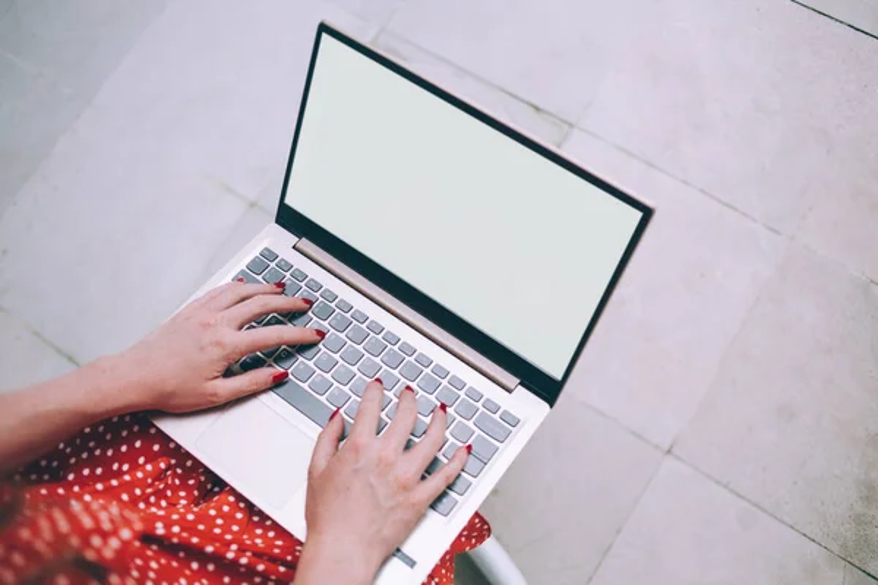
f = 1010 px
Which is of larger size, the laptop keyboard at pixel (365, 363) or the laptop hinge at pixel (410, 315)?
laptop keyboard
Longest visible extent of the blank white laptop screen at pixel (457, 208)? (Unit: inches) Leave out the unit.
12.2
Work out how far the blank white laptop screen at pixel (457, 208) is from the camera's viewpoint. (Unit: inches) Leave out the unit.
35.3
